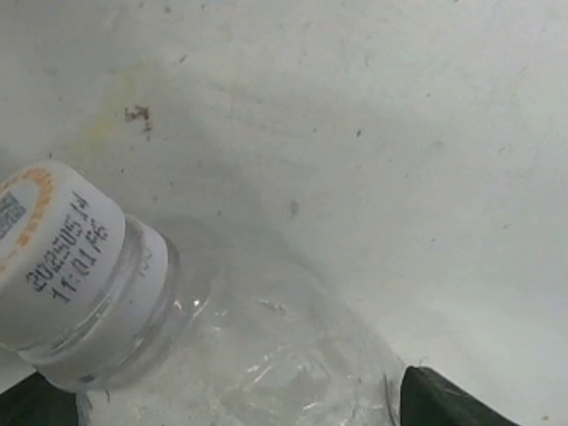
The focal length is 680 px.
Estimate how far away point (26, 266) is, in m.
0.091
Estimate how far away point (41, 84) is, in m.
0.121
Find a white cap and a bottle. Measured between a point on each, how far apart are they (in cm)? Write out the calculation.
White cap: at (31, 262), depth ≈ 9.1 cm
Bottle: at (236, 394), depth ≈ 12.6 cm
Gap across the image ≈ 3.5 cm
Depth gap = 12.6 - 9.1 = 3.5 cm
Straight-line distance = sqrt(gap across the image^2 + depth gap^2) = sqrt(3.5^2 + 3.5^2) = 4.9 cm
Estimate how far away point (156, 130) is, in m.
0.135
